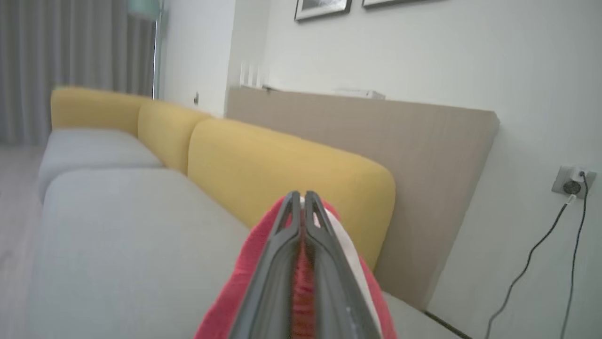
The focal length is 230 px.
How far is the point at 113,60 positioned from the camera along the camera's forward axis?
8.252ft

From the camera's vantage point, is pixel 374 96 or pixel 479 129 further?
pixel 374 96

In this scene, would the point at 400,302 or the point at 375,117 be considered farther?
the point at 375,117

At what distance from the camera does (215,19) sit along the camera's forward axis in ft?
5.429

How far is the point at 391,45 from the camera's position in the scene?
1073 millimetres

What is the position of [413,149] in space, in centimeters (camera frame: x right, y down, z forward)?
(38.1, -10.4, 79.1)

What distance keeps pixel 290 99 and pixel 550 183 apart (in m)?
1.093

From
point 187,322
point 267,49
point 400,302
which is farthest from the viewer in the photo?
point 267,49

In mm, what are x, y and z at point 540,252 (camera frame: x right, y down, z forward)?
(819, 249, 756)

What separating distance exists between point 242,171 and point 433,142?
708 millimetres

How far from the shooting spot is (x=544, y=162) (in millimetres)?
742

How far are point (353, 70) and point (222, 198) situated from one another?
93.7 centimetres

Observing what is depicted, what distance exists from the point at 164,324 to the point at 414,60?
1252 mm

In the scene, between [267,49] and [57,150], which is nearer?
[57,150]

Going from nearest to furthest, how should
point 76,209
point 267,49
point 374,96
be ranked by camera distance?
point 76,209, point 374,96, point 267,49

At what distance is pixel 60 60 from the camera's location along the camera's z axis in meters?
2.199

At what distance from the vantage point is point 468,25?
863 millimetres

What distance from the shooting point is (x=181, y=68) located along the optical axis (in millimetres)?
2158

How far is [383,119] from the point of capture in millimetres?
859

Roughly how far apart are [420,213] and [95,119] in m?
2.563

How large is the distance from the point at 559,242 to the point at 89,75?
152.46 inches

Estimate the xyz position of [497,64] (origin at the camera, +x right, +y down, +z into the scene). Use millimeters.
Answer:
(714, -423, 812)

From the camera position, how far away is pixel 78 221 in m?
0.646
